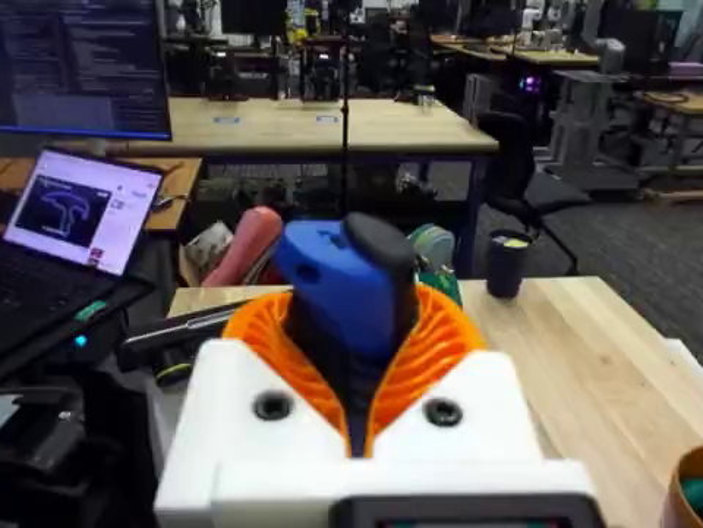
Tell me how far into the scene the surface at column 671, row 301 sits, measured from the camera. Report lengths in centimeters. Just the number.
250.9

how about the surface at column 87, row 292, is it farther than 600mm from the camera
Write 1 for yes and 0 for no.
1

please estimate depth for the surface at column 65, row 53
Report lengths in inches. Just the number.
59.5

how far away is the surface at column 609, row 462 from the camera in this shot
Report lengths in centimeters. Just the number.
60.3

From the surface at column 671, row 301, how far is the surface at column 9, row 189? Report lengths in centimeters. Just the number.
274.1

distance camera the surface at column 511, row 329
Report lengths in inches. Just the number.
32.8

